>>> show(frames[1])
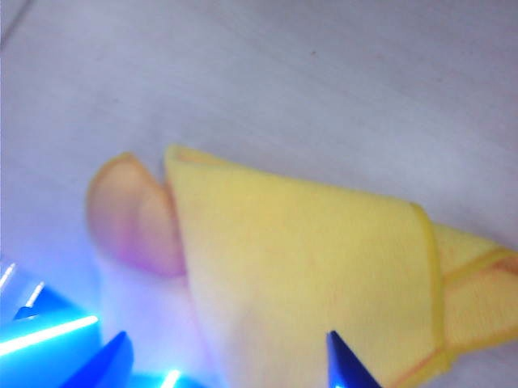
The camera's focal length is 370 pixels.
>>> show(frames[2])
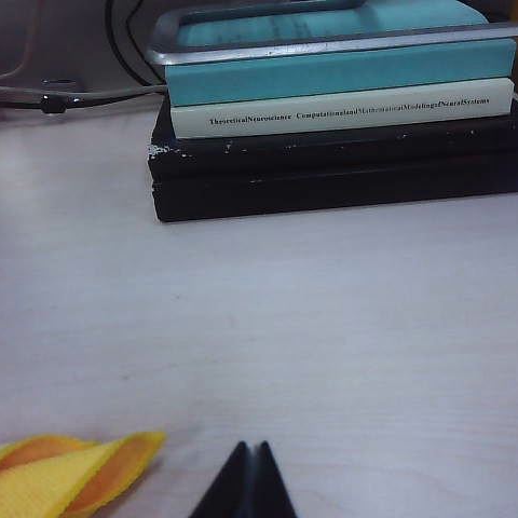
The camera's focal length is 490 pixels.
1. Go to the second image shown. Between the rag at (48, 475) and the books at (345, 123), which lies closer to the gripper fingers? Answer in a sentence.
The rag is closer.
